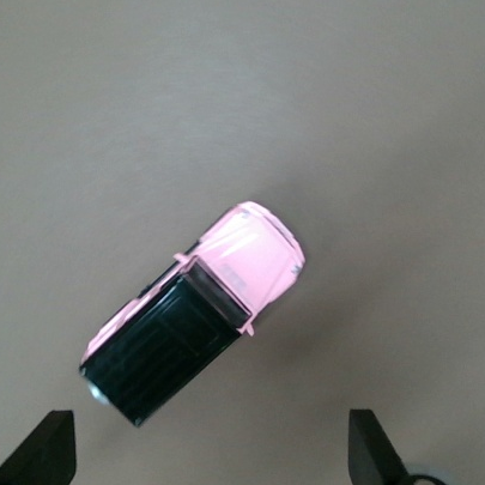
The side of the gripper that the jeep at (196, 315) is on is the left.
